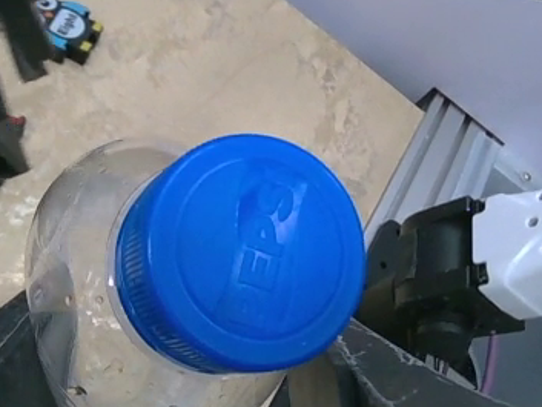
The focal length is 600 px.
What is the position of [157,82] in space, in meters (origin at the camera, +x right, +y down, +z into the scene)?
(-0.100, -0.107, 0.519)

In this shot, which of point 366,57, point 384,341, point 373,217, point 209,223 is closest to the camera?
point 209,223

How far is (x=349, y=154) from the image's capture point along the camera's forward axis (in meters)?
0.58

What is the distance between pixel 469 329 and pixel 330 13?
0.41 metres

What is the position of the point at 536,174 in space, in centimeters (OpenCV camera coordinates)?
(29.0, -3.3, 68.4)

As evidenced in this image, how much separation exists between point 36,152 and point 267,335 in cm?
40.4

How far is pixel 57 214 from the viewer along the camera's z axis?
0.11m

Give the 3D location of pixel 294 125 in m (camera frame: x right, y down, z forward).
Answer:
(0.021, -0.074, 0.569)

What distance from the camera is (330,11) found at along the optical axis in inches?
25.90

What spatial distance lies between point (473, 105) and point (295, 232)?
0.63 m

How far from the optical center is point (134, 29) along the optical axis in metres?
0.53

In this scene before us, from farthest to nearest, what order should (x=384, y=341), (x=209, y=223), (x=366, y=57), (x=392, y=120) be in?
1. (x=366, y=57)
2. (x=392, y=120)
3. (x=384, y=341)
4. (x=209, y=223)

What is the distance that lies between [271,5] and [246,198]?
1.935 ft

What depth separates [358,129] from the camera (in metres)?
0.61

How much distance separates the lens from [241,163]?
8.2 centimetres

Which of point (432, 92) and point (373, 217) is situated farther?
point (432, 92)

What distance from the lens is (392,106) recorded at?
2.115 feet

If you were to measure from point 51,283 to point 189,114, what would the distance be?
0.42 metres

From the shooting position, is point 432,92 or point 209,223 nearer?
point 209,223

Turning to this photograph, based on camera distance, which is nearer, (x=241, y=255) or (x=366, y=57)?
(x=241, y=255)

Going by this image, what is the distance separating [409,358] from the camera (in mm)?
94

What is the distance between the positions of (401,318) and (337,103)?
0.897 feet

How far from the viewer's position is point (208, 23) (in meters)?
0.58
